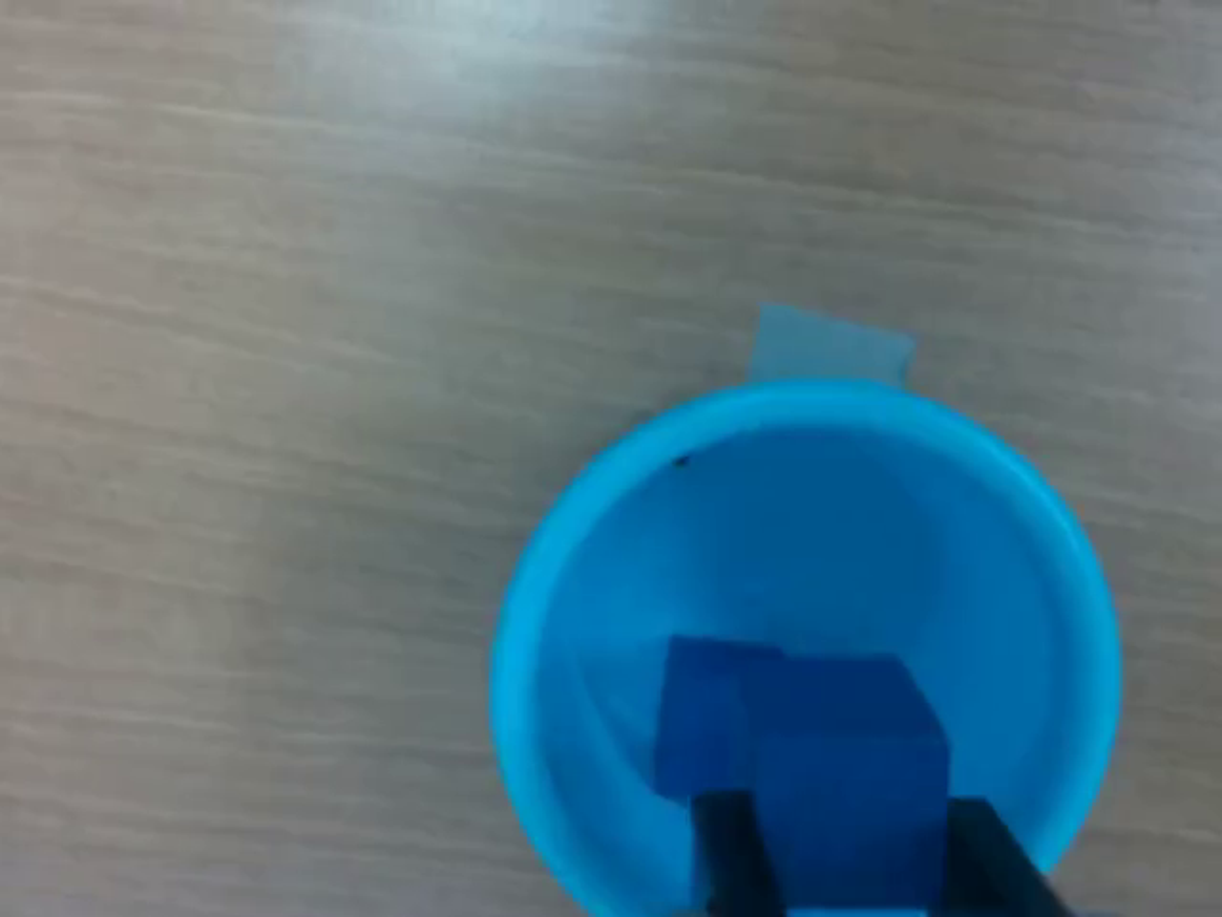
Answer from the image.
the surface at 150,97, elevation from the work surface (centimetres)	0.0
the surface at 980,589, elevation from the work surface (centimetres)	3.1
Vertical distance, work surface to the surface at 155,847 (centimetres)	0.0
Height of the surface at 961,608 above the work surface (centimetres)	2.3
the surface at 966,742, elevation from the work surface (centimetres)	4.3
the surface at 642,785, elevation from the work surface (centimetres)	3.1
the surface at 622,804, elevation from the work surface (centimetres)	4.2
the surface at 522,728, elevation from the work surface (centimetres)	7.2
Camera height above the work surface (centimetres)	25.1
